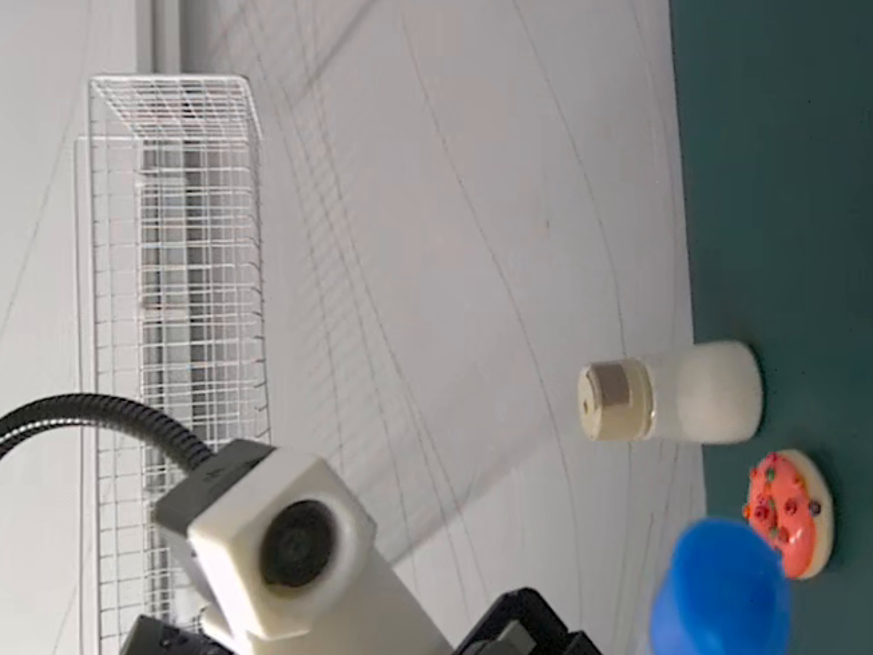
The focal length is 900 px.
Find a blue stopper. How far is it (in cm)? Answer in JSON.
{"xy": [725, 594], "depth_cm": 9.1}
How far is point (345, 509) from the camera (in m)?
0.220
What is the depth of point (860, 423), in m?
0.478
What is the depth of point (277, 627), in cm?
20.9
